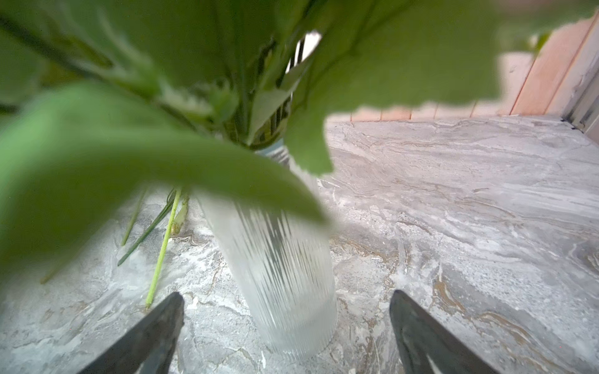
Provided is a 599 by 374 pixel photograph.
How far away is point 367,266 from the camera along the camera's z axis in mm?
243

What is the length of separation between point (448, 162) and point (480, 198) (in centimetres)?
8.1

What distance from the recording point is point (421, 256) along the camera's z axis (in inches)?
9.45

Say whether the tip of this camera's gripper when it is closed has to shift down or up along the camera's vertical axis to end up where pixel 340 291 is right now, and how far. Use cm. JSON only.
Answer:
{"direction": "down", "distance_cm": 6.0}

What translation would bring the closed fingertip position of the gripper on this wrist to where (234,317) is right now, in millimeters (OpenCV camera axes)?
(-54, 86, 132)

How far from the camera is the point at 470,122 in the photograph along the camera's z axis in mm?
420

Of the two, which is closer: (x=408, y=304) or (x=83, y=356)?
(x=408, y=304)

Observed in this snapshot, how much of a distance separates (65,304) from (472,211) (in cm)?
54.4

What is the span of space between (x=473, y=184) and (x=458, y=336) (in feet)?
0.692

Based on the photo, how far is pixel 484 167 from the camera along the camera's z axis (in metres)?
0.324

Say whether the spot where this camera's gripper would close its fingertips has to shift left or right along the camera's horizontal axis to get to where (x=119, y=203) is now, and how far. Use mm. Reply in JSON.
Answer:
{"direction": "left", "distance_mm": 55}

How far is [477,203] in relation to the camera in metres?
0.279

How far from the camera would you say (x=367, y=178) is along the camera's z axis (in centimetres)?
35.2

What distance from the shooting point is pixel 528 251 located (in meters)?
0.225

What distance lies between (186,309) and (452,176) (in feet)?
1.341

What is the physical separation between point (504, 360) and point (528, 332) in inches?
1.36

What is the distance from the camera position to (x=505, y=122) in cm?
39.9

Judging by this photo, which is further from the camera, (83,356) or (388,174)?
(388,174)

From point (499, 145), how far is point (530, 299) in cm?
26.4

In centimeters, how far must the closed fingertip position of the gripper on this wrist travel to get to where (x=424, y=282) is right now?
19.9

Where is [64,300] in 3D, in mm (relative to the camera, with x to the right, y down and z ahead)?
(-293, 147, 278)

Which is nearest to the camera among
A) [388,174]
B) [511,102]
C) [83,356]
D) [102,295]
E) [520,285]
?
[520,285]

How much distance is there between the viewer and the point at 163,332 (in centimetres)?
7.8

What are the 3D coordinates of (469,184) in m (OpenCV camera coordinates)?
(0.270, 0.001, 0.304)

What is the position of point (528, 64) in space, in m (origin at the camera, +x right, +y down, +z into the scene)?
(0.460, -0.209, 0.395)

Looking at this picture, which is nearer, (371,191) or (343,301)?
(343,301)

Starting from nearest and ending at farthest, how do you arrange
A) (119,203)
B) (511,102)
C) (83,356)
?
(119,203), (83,356), (511,102)
